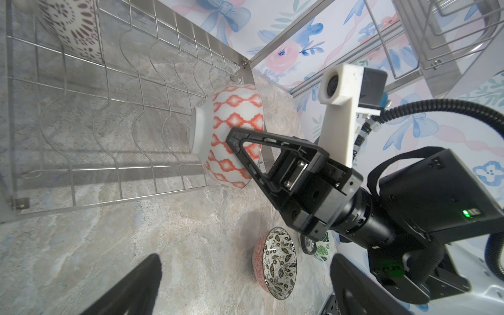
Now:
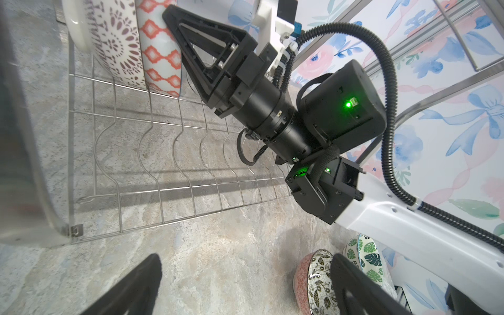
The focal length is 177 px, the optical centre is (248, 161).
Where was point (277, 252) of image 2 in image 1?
[239, 231]
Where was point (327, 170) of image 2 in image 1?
moved
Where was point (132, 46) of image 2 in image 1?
[86, 14]
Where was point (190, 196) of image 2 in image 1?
[151, 177]
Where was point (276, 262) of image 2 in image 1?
[237, 240]
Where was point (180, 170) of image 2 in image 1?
[142, 151]
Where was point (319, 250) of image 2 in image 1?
[275, 228]
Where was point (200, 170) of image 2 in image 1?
[163, 152]
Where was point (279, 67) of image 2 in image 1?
moved
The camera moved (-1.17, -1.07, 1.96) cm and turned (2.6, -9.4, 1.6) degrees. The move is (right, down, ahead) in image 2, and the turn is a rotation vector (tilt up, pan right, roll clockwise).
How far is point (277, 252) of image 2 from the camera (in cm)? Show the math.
Same point in image 1: (239, 231)
Lens distortion: small, but non-square pixels can throw off triangulation
Estimated depth: about 33.4 cm
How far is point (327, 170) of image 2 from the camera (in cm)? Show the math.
Same point in image 1: it moved, so can't triangulate
Estimated depth: about 21.0 cm
